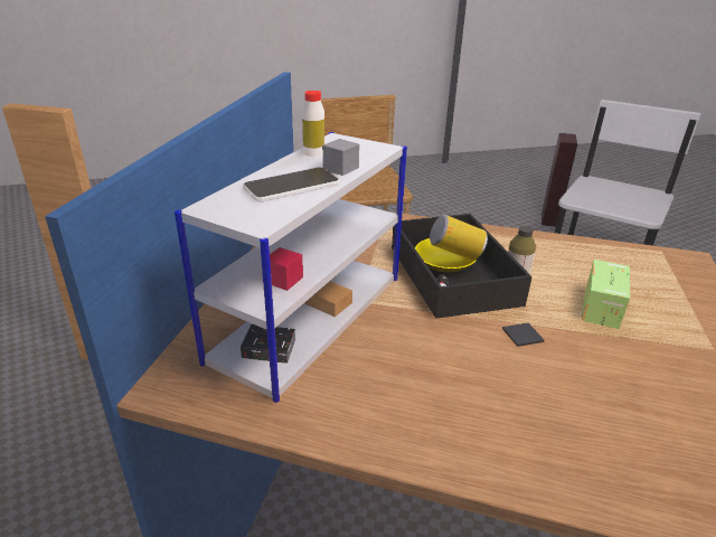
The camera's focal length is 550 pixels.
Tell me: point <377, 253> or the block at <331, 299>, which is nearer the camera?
the block at <331, 299>
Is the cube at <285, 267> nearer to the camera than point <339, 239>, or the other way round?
the cube at <285, 267>
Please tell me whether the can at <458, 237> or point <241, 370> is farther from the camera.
the can at <458, 237>
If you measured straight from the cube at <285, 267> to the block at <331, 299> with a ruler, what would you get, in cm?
23 centimetres
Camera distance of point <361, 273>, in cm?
127 centimetres
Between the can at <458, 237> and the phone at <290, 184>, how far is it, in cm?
47 centimetres
